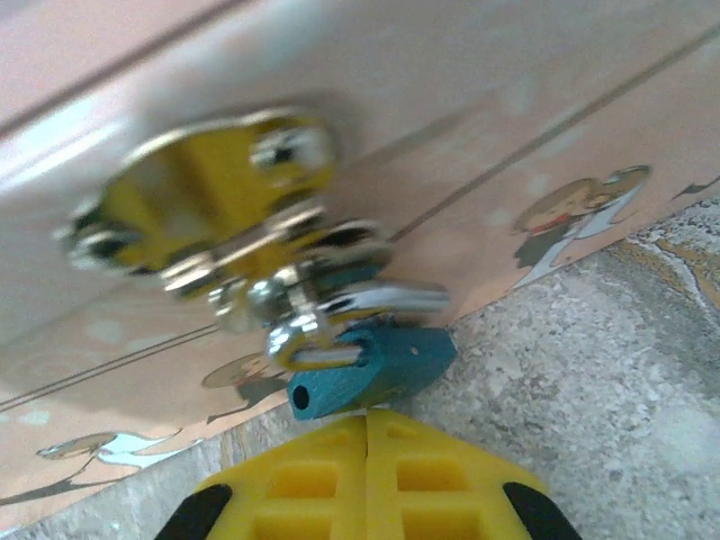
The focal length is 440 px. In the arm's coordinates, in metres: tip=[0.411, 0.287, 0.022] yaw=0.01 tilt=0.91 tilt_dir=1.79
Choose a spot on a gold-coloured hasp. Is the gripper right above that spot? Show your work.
Gold-coloured hasp: at (214, 191)
Spot straight below the gripper: (366, 436)
Offset right in the image: about 0.002 m
Offset up in the image: about 0.018 m
Image right, in the arm's axes = (cos(yaw), sin(yaw)) = (cos(0.01), sin(0.01)) = (1.000, 0.010)
Image up, in the arm's axes = (-sin(yaw), cos(yaw)) = (-0.010, 1.000)
Move = offset right * image right + offset up * image up = 0.002 * (1.000, 0.010) + 0.018 * (-0.010, 1.000) = (0.002, 0.018) m
New position = tip + move = (0.411, 0.287) + (0.002, 0.018) = (0.413, 0.305) m
Distance to move = sqrt(0.002^2 + 0.018^2) = 0.018 m
Lined up (within 0.02 m)? 0.018 < 0.02, so yes
